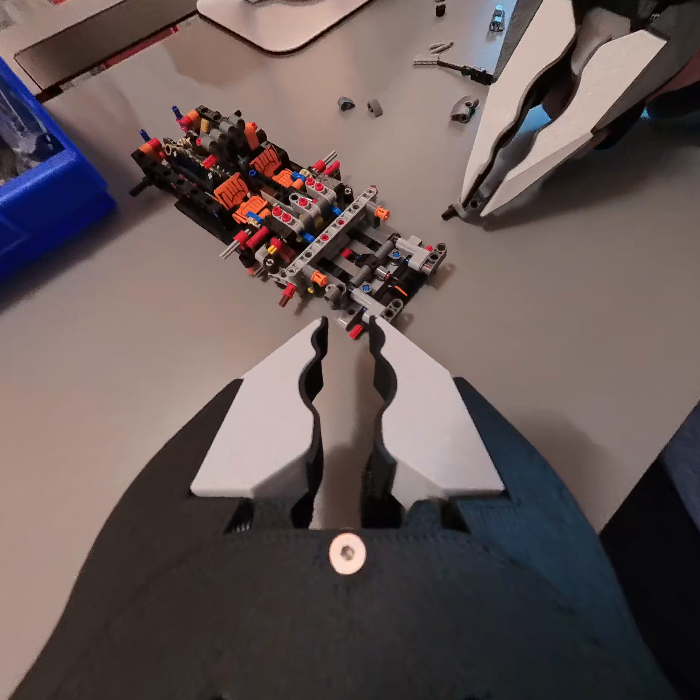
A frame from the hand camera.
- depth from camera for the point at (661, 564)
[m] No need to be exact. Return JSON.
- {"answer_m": 0.20}
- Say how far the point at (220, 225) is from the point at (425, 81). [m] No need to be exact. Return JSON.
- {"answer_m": 0.24}
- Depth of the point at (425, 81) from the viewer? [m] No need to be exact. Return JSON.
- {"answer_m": 0.28}
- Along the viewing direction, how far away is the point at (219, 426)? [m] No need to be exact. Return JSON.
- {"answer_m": 0.08}
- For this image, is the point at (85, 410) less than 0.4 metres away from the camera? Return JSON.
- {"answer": true}
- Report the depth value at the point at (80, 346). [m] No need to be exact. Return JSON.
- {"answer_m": 0.21}
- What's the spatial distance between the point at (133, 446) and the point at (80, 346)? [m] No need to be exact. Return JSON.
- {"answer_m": 0.09}
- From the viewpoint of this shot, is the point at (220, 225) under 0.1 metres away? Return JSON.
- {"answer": false}
